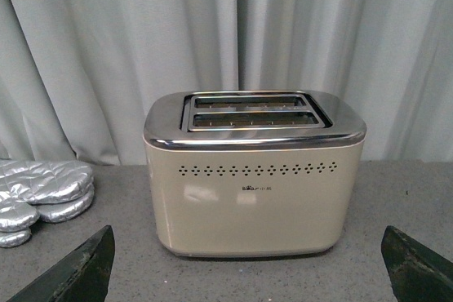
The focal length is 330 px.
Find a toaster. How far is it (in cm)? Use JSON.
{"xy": [254, 178], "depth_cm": 35.1}
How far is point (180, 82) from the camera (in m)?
0.555
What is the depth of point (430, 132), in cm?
64.2
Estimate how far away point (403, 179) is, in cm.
59.3
